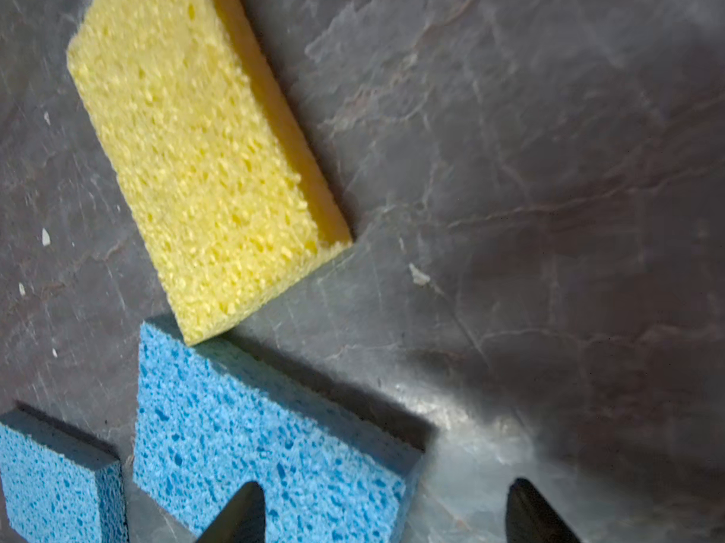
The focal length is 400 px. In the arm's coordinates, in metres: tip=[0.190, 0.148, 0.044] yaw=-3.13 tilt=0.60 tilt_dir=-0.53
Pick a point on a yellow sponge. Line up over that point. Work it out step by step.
Yellow sponge: pixel (199, 146)
Spot straight below the gripper: (428, 438)
Gap right in the image ≈ -0.075 m
Gap up in the image ≈ 0.083 m
Image right, in the arm's axes = (cos(yaw), sin(yaw)) = (cos(-3.13), sin(-3.13)) = (-1.000, -0.012)
Image up, in the arm's axes = (-sin(yaw), cos(yaw)) = (0.012, -1.000)
Move = gap right * image right + gap up * image up = -0.075 * (-1.000, -0.012) + 0.083 * (0.012, -1.000) = (0.076, -0.082) m
Target = tip + move = (0.190, 0.148) + (0.076, -0.082) = (0.266, 0.066) m
Distance to move = sqrt(0.076^2 + (-0.082)^2) = 0.112 m
Lined up to begin with (within 0.02 m)? 0.112 >= 0.02, so no
